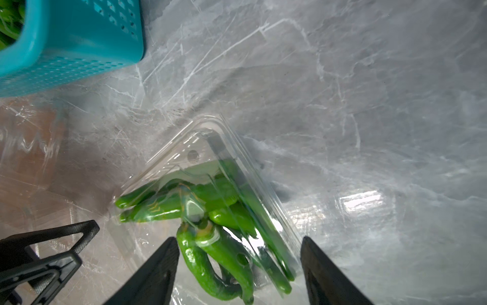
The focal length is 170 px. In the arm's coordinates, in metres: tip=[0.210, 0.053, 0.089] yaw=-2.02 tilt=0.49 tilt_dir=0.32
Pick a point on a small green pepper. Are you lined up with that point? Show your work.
Small green pepper: at (225, 291)
Going straight down, the gripper lands at: (268, 194)
Gap right in the image ≈ -0.025 m
Gap up in the image ≈ -0.065 m
Image right, in the arm's axes = (cos(yaw), sin(yaw)) = (cos(-2.02), sin(-2.02)) = (-0.434, -0.901)
Image up, in the arm's axes = (-sin(yaw), cos(yaw)) = (0.901, -0.434)
Move = gap right × image right + gap up × image up = -0.025 × (-0.434, -0.901) + (-0.065) × (0.901, -0.434) = (-0.048, 0.051) m
Target = tip + move = (0.210, 0.053) + (-0.048, 0.051) = (0.162, 0.104) m
Distance to move = √((-0.048)² + 0.051²) = 0.070 m
Lined up (within 0.02 m)? 0.070 ≥ 0.02, so no
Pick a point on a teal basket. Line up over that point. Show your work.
Teal basket: at (82, 38)
Going straight down, the gripper lands at: (268, 194)
Gap right in the image ≈ -0.132 m
Gap up in the image ≈ 0.124 m
Image right, in the arm's axes = (cos(yaw), sin(yaw)) = (cos(-2.02), sin(-2.02)) = (-0.434, -0.901)
Image up, in the arm's axes = (-sin(yaw), cos(yaw)) = (0.901, -0.434)
Move = gap right × image right + gap up × image up = -0.132 × (-0.434, -0.901) + 0.124 × (0.901, -0.434) = (0.169, 0.065) m
Target = tip + move = (0.210, 0.053) + (0.169, 0.065) = (0.379, 0.118) m
Distance to move = √(0.169² + 0.065²) = 0.181 m
Lined up before the move (within 0.02 m)? 0.181 ≥ 0.02, so no
